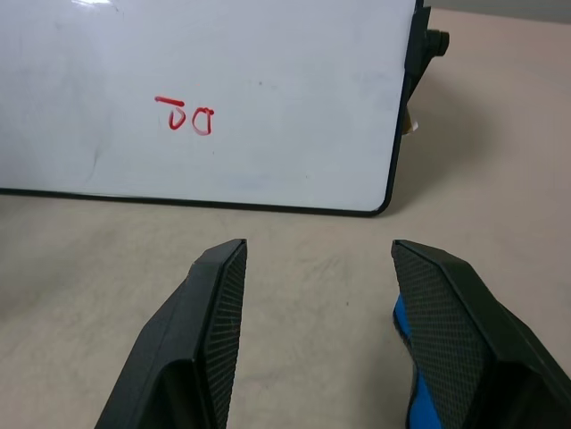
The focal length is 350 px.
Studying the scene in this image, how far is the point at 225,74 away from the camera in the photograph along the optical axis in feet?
0.641

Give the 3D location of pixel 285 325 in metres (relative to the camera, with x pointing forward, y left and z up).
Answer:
(0.171, -0.002, -0.054)

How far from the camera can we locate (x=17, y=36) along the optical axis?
0.627 feet

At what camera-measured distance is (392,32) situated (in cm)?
18.7

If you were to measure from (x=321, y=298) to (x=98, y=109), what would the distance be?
0.548ft

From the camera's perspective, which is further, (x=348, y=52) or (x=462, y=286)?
(x=348, y=52)

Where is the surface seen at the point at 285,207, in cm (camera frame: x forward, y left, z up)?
(22.4, -0.3, 0.4)

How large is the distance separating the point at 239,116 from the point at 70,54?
0.099 m

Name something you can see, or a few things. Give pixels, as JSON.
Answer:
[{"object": "eraser", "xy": [425, 409]}]

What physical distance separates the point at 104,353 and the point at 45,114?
14.4 cm

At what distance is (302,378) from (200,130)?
14.4 centimetres

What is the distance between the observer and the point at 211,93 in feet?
0.654

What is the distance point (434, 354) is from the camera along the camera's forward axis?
0.249ft

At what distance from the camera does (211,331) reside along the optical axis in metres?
0.064

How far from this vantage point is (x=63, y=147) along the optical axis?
21.4 centimetres

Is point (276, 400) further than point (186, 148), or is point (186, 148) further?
point (186, 148)

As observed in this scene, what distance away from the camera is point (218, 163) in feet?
0.700

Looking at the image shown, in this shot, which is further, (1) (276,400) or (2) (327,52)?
(2) (327,52)
